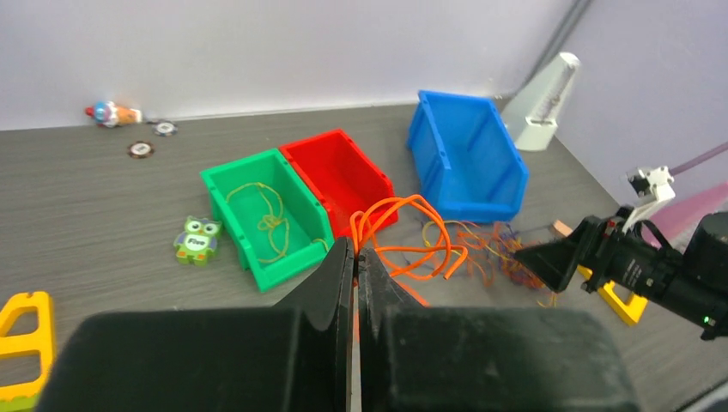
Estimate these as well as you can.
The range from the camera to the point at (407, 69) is 81.4 cm.
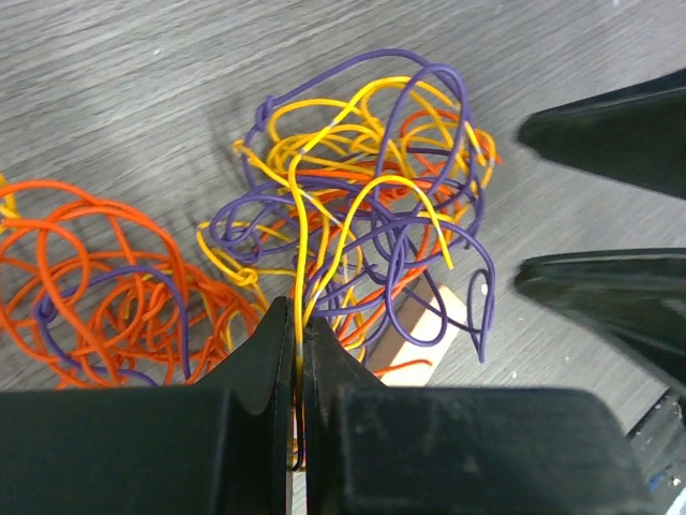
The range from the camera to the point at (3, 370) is 13.2 cm.
